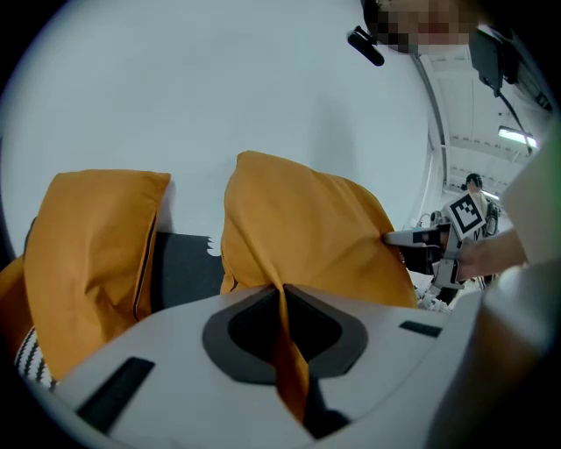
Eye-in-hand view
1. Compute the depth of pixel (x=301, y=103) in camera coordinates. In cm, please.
31.0 centimetres
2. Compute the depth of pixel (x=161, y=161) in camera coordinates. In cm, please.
23.9 centimetres
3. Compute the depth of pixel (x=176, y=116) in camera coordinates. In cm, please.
22.3 centimetres
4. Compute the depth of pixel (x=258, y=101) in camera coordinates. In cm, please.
27.6 centimetres
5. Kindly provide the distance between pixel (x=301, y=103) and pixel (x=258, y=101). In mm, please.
129 millimetres
